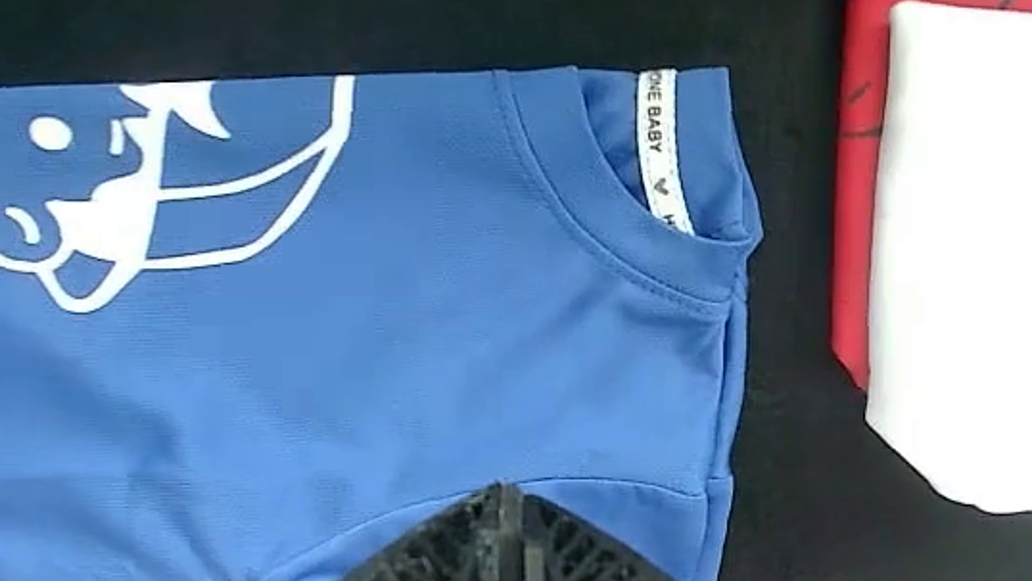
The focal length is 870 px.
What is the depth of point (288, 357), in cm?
25.7
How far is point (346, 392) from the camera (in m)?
0.257
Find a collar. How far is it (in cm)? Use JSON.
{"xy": [691, 173], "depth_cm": 25.6}
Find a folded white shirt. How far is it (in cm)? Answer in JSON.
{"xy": [1019, 254], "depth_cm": 25.0}
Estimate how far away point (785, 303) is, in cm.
28.4
